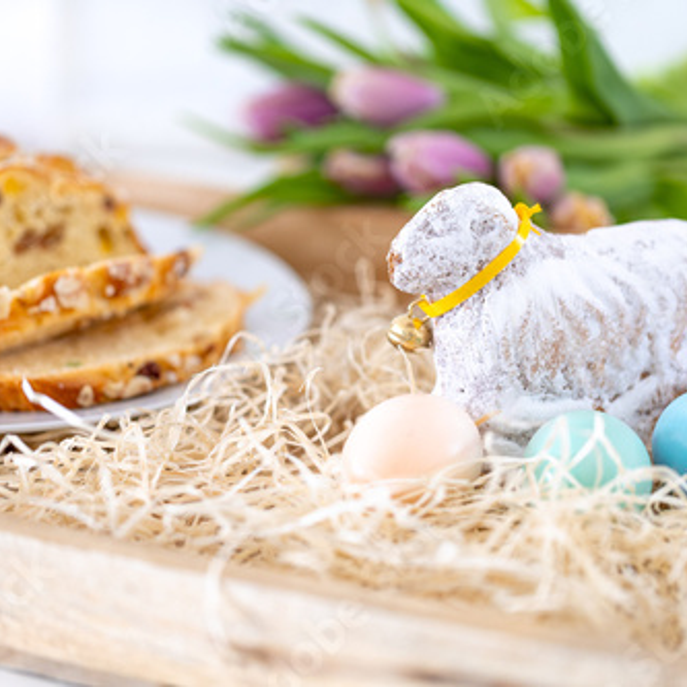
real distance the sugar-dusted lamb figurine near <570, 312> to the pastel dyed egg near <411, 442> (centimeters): 8
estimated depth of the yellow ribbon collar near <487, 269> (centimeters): 66
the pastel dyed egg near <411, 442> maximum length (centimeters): 5
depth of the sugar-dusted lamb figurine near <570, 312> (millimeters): 661
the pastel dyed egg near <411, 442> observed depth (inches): 25
